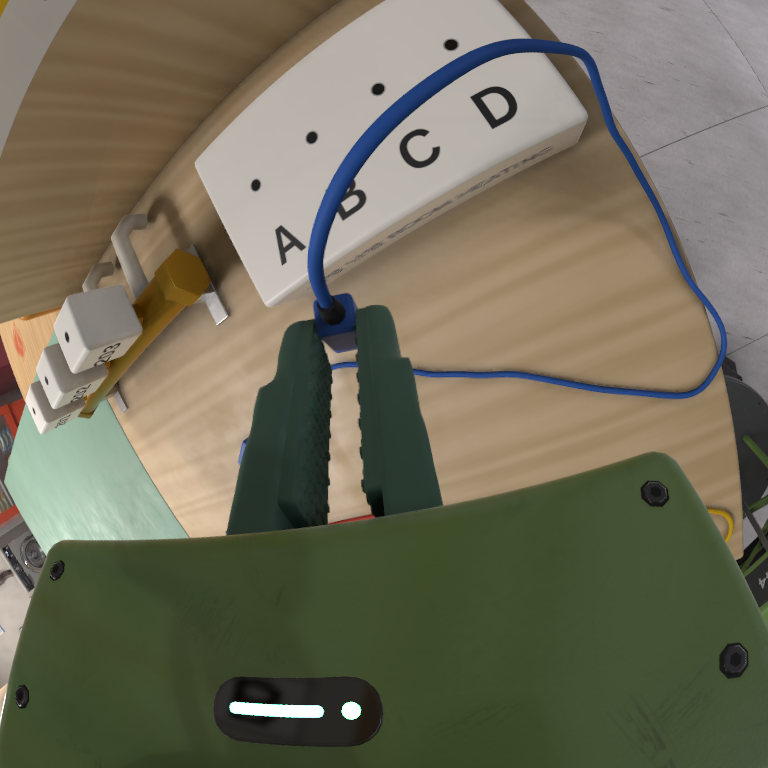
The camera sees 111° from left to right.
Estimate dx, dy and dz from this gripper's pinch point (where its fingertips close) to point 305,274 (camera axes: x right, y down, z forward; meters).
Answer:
(-0.027, -0.034, 0.061)

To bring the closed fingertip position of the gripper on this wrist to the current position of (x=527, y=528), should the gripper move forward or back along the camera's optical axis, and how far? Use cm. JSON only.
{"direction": "back", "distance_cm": 10.0}

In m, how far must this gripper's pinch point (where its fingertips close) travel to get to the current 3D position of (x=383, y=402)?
0.067

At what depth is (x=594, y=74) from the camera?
0.316 feet

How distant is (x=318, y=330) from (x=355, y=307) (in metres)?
0.015

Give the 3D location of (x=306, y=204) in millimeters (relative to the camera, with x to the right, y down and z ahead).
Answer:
(-41, -94, 191)

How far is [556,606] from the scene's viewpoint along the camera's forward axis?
35 millimetres

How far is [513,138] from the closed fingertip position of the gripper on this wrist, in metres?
0.112

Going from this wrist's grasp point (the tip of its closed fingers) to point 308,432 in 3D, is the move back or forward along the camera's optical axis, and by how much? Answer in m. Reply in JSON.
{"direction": "back", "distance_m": 0.056}

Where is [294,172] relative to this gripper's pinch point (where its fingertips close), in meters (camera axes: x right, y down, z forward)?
(-0.033, -0.088, 0.043)

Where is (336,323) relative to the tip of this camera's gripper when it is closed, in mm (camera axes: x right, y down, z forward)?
(0, 6, -25)

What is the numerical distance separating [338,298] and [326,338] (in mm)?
13

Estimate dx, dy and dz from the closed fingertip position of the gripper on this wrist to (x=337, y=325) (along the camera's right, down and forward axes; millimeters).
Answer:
(1, 6, -24)

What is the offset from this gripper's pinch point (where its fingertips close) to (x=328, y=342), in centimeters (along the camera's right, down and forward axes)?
(-0.3, 1.1, -1.5)

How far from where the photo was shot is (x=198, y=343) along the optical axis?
12.44 inches

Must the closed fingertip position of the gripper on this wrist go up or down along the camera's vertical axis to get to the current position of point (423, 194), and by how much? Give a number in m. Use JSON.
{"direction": "up", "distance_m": 0.064}

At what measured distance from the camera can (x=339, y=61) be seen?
0.514 feet

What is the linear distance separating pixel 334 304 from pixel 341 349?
1.27 inches

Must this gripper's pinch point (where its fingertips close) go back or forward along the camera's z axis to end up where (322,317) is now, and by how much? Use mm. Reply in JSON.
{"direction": "back", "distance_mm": 28}

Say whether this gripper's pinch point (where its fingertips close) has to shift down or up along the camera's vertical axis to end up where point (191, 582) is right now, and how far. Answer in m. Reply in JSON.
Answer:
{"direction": "down", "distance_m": 0.051}
